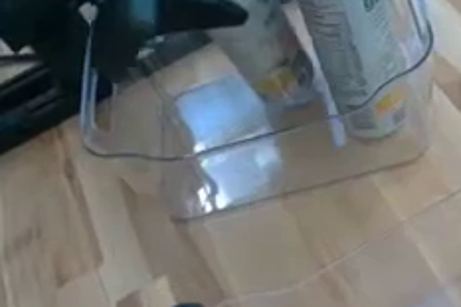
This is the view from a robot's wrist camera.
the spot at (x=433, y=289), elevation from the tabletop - 0.0 in.
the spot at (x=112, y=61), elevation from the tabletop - 7.1 in.
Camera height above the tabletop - 16.1 in.
